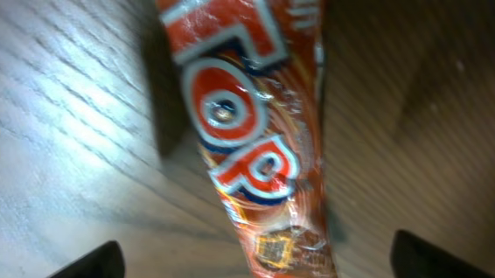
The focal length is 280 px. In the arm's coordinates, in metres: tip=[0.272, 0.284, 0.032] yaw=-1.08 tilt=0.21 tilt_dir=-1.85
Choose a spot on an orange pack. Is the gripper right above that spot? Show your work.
Orange pack: pixel (246, 43)
Spot straight below the gripper: (242, 219)
Gap right in the picture ≈ 0.002 m
Gap up in the picture ≈ 0.066 m
Picture right, in the arm's axes = (cos(yaw), sin(yaw)) = (cos(-1.08), sin(-1.08)) = (0.471, -0.882)
Picture up, in the arm's axes = (-sin(yaw), cos(yaw)) = (0.882, 0.471)
Move = gap right × picture right + gap up × picture up = 0.002 × (0.471, -0.882) + 0.066 × (0.882, 0.471) = (0.059, 0.029) m
New position = tip + move = (0.272, 0.284) + (0.059, 0.029) = (0.331, 0.313) m
Length of the move = √(0.059² + 0.029²) = 0.066 m
Lined up (within 0.02 m)? 0.066 ≥ 0.02, so no
